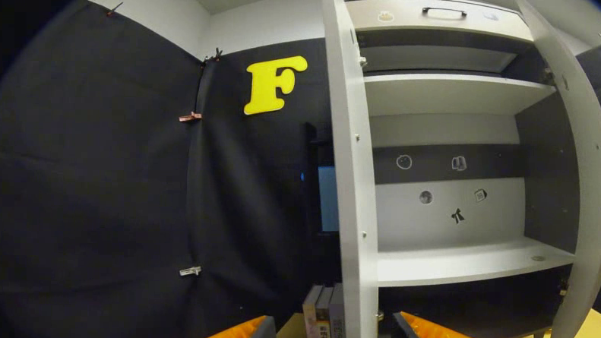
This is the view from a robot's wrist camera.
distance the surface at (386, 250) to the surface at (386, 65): 650 mm
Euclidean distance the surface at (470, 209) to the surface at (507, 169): 195 mm
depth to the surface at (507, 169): 545 mm
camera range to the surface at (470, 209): 581 mm
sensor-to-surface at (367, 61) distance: 668 mm
